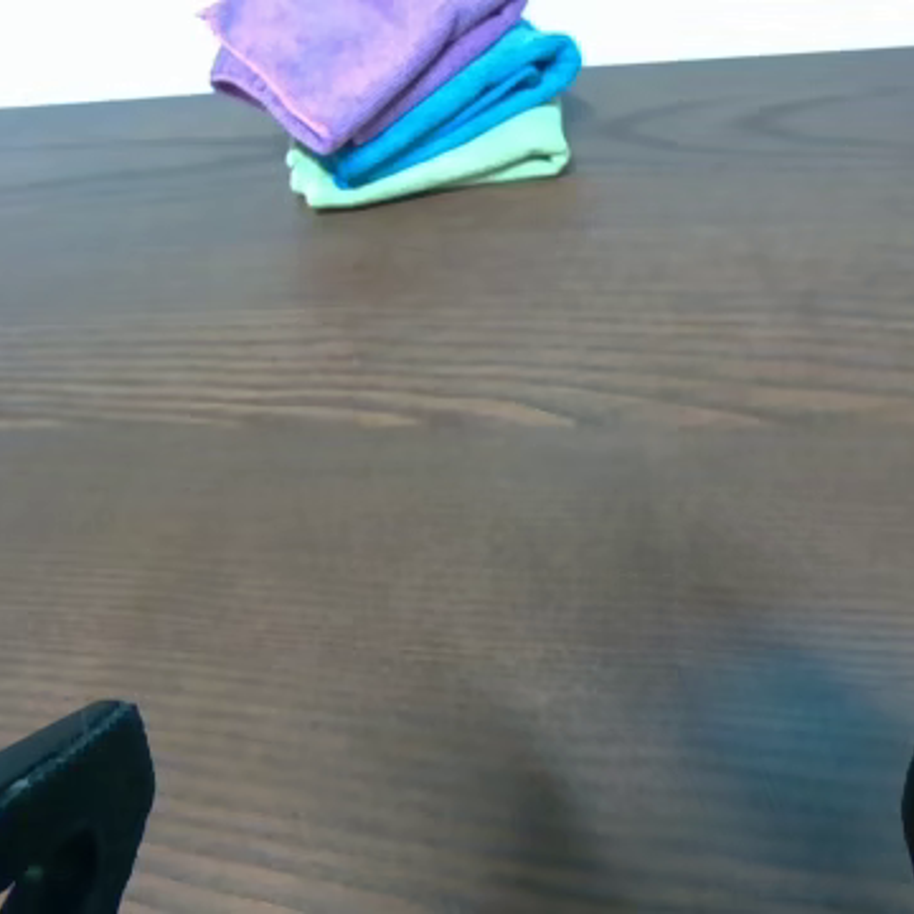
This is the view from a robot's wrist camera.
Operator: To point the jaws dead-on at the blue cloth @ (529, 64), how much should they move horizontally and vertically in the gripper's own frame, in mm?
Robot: right: 4 mm, then up: 68 mm
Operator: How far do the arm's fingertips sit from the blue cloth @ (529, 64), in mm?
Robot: 426 mm
